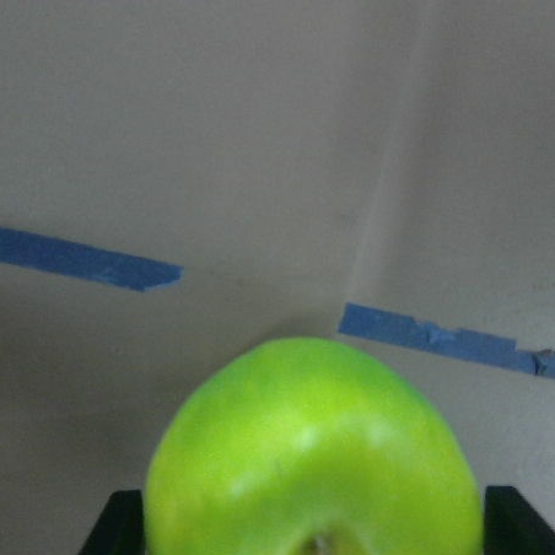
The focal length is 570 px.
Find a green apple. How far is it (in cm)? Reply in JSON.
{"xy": [305, 472], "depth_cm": 13.1}
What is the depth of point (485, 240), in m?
0.177
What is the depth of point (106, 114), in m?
0.156
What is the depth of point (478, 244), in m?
0.177
